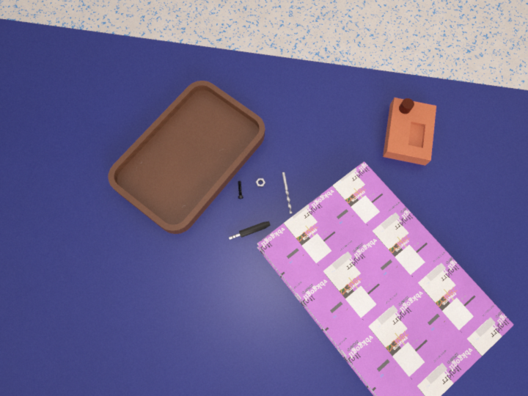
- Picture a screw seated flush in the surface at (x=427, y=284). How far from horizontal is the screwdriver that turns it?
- 90°
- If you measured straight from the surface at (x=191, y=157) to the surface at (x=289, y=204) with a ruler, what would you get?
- 5.2 inches
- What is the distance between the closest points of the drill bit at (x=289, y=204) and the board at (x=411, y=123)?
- 4.9 inches
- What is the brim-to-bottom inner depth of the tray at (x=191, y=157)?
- 0.4 inches
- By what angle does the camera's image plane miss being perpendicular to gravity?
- 17°
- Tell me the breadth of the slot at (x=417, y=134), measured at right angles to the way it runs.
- 0.7 inches
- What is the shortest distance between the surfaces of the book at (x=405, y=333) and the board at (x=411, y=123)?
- 1.3 inches
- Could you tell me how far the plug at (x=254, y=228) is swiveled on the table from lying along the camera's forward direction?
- 66°
